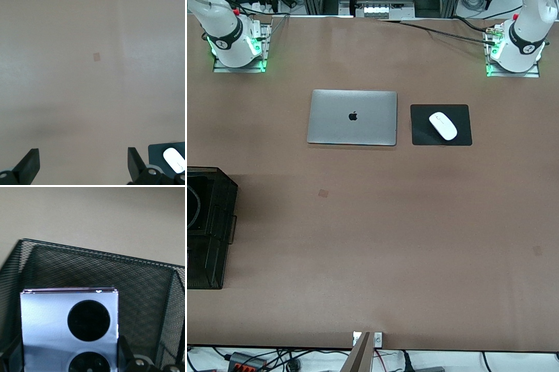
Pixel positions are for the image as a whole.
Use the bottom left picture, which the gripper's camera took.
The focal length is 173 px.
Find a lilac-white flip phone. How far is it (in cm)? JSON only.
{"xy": [52, 317], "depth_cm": 13.7}
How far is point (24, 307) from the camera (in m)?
0.137
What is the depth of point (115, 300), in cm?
13.8
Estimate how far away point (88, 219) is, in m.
0.287
